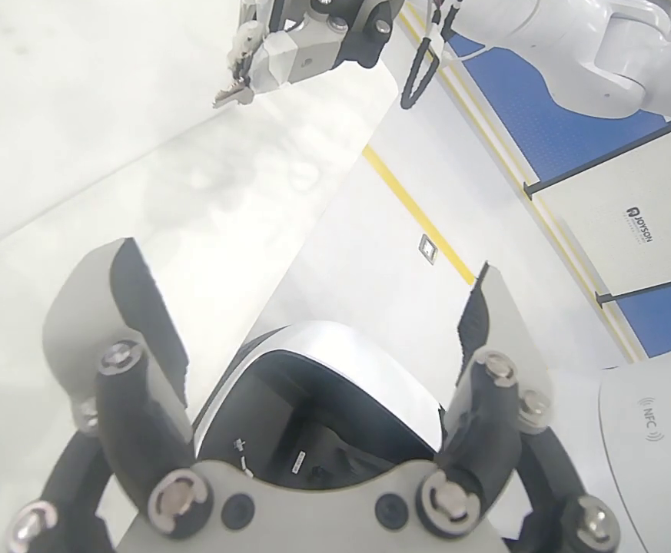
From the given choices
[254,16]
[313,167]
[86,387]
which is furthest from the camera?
[313,167]

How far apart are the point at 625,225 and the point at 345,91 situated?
389.6 centimetres

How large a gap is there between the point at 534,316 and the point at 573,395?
99.75 inches

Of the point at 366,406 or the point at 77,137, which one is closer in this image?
the point at 77,137

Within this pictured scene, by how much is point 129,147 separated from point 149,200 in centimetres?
4.4

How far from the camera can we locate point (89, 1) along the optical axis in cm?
27.3

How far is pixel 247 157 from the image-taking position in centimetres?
35.2

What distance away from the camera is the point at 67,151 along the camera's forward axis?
236 millimetres

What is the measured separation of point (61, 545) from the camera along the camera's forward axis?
0.073m

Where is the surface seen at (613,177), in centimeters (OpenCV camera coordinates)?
(239.1, -85.1, 311.0)

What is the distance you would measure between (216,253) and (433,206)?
1917 millimetres

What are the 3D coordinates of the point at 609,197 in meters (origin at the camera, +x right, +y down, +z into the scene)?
(2.450, -0.699, 3.246)

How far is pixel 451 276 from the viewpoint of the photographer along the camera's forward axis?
1.964 metres

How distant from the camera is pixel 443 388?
1605 millimetres

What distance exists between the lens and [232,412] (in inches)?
28.43

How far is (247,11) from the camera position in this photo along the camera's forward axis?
0.132m

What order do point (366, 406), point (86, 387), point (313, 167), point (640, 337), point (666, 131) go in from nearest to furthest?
1. point (86, 387)
2. point (313, 167)
3. point (366, 406)
4. point (666, 131)
5. point (640, 337)

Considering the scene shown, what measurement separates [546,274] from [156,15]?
132.97 inches

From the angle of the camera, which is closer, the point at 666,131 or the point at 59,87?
the point at 59,87

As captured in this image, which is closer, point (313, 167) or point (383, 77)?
point (313, 167)

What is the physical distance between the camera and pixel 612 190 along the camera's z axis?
3.192m

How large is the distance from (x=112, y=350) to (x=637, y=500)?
15.34 inches

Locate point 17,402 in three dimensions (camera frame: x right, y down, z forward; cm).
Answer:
(-17.2, 6.9, 18.8)
